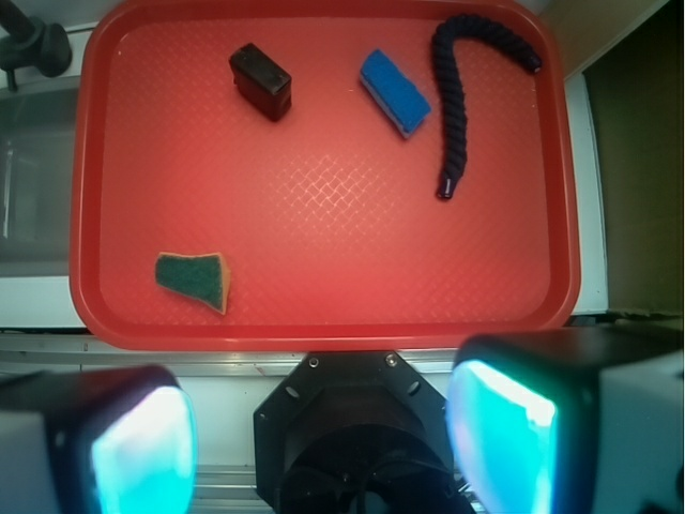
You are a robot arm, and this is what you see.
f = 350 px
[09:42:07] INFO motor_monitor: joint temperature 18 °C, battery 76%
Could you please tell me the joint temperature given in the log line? 18 °C
Given 0.2 m, is the blue sponge @ (393, 92) nearer the camera than that? nope
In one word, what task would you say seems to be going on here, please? Sorting
what depth is the green-and-yellow sponge @ (194, 278) at 0.267 m, roughly.
Does the red tray @ (321, 213) sit beyond the 0.7 m mark from the camera? nope
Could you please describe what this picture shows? A red tray seen from above holds a dark block, two sponges and a piece of dark rope, with a robot gripper's glowing fingers at the bottom edge.
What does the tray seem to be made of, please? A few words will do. Textured plastic
Camera-to-black box @ (259, 79) range? Roughly 0.251 m from the viewpoint.
